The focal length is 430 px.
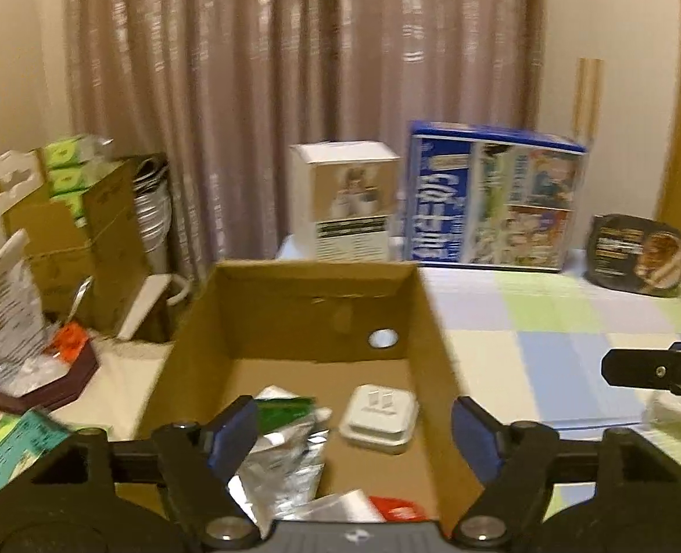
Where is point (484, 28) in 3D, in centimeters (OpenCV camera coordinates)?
(49.4, -88.3, 129.1)

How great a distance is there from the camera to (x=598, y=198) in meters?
0.996

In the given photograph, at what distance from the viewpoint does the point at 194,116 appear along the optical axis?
1479mm

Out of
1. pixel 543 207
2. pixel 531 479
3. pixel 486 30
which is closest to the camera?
pixel 531 479

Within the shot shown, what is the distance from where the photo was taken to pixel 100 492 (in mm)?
61

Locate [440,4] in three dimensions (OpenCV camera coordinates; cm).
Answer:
(33.5, -95.7, 127.6)

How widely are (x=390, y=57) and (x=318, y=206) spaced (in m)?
1.069

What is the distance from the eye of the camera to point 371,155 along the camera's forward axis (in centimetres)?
61.9

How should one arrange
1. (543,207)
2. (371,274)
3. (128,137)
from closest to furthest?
(371,274), (543,207), (128,137)

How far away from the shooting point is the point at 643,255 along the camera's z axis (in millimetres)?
613

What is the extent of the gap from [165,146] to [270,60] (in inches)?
20.03

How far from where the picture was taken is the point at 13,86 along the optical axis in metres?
1.224

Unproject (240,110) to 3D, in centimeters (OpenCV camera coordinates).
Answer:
(-37.5, -62.1, 150.8)

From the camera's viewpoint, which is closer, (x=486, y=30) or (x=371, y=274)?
(x=371, y=274)

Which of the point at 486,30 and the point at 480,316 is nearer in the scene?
the point at 480,316

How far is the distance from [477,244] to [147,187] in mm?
1123

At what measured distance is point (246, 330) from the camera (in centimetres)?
47.9

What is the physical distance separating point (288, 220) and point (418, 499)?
1.451 m

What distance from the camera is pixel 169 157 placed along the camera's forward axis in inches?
59.96

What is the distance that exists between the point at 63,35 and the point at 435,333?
1910 mm

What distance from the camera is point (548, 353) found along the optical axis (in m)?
0.509

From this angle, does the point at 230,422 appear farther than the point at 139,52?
No

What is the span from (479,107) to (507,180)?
959 mm
